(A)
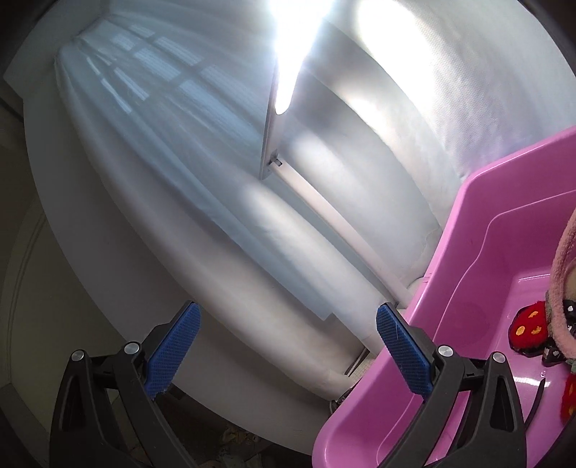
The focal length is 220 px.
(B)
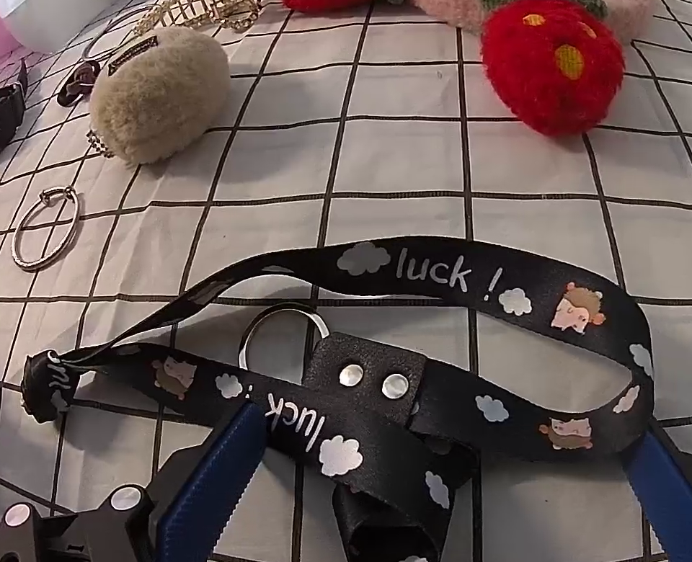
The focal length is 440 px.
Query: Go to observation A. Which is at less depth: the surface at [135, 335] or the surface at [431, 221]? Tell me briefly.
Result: Looks like the surface at [135, 335].
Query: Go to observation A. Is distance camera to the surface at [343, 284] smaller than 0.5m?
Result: Yes
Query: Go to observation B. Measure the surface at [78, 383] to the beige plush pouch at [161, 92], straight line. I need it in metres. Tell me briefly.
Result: Approximately 0.109m.
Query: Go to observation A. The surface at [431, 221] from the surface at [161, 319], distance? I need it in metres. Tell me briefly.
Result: Best guess: 0.585m.
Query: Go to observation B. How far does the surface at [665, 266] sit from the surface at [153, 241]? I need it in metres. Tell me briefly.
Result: approx 0.183m
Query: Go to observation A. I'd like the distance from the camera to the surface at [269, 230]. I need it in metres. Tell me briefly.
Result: It's roughly 0.321m from the lens.
